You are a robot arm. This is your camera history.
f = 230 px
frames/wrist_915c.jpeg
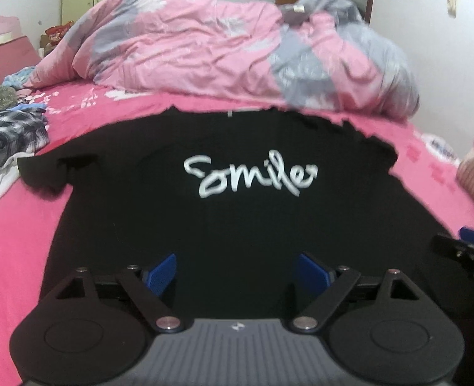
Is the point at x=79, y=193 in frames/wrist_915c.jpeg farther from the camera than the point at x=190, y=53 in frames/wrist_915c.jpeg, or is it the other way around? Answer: The point at x=190, y=53 in frames/wrist_915c.jpeg is more distant.
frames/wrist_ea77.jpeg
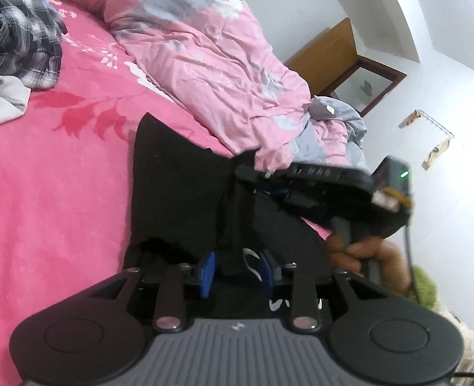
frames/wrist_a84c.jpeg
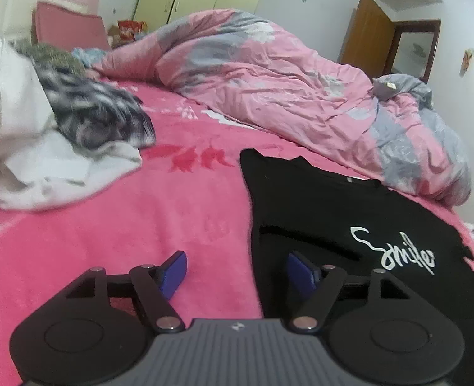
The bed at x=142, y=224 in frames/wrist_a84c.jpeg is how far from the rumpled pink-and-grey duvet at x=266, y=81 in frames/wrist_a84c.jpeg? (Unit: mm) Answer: Estimated: 606 millimetres.
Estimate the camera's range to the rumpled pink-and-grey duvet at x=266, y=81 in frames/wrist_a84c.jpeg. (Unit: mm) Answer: It's roughly 636 millimetres from the lens.
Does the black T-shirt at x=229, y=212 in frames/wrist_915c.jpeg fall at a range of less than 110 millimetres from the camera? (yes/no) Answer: no
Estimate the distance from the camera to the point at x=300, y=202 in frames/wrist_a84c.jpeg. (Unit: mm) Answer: Roughly 277 millimetres from the viewpoint.
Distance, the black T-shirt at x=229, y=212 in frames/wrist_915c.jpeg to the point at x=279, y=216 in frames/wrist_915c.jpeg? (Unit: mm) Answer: Around 51 millimetres, point to point.
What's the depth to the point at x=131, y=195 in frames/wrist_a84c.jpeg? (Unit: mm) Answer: 210 millimetres.
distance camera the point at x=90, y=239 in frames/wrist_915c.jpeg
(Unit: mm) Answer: Close to 178 millimetres.
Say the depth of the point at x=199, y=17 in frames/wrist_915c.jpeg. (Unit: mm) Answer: About 620 millimetres.
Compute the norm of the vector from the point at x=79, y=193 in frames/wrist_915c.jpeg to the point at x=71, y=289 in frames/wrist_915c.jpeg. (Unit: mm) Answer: Looks like 192 millimetres.
